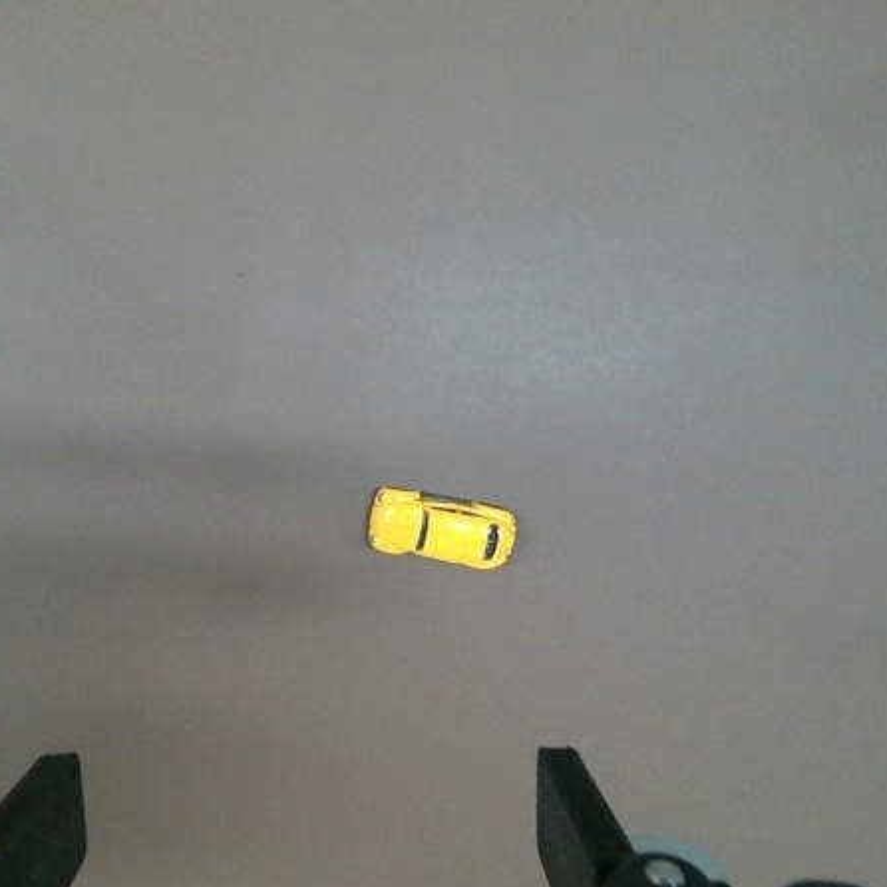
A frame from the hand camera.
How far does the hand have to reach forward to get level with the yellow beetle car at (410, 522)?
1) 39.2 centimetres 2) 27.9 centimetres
1
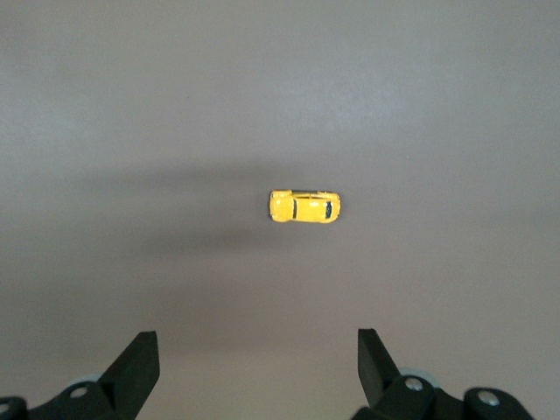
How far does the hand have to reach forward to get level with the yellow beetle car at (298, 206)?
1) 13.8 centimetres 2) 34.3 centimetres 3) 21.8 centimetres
2
